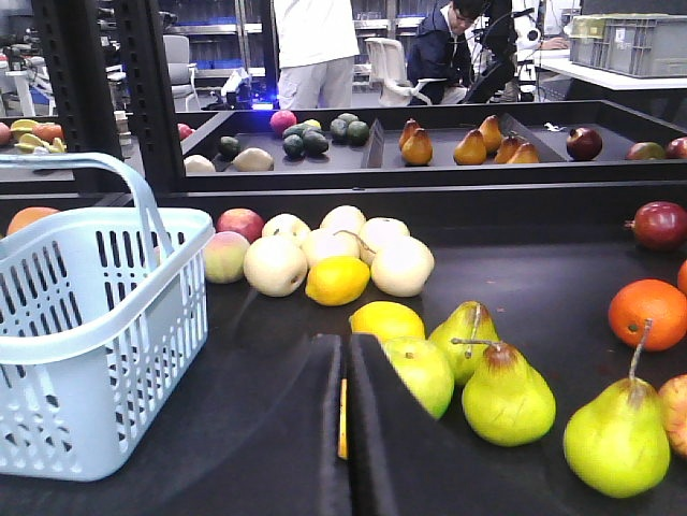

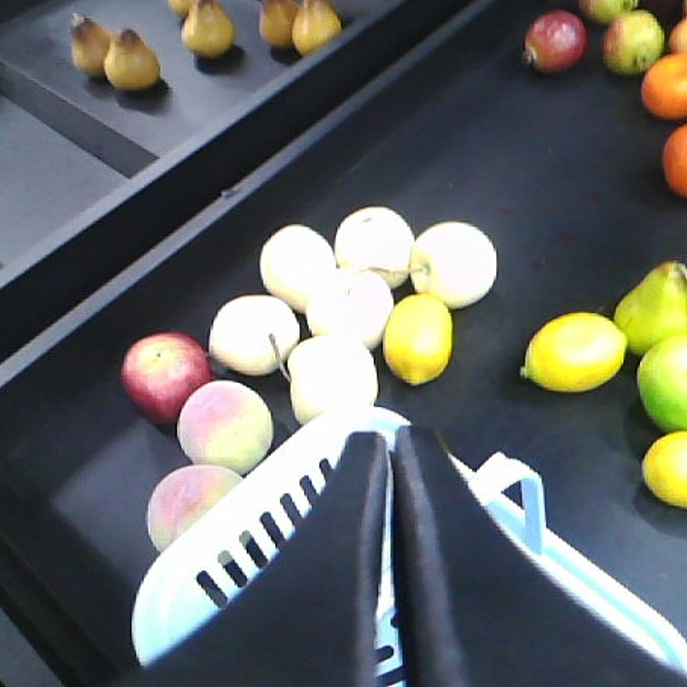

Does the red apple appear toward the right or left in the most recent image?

left

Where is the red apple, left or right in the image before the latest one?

right

